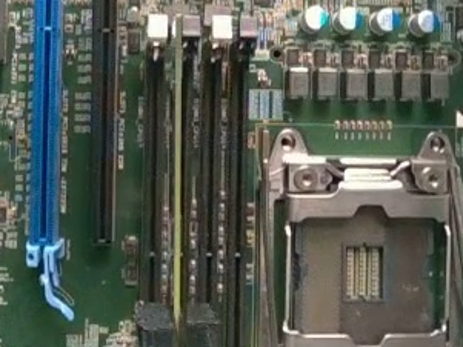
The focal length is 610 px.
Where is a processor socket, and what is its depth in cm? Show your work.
Pixel: (362, 255)
Endpoints: (285, 263), (451, 255)
Size in the image = sqrt((451 - 285)^2 + (263 - 255)^2) = 166 px
True size: about 6.3 cm
Depth = focal length * true size / size in the image = 610 * 6.3 / 166 = 23.2 cm
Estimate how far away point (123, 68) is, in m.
0.224
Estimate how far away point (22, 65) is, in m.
0.222
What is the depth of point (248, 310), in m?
0.220
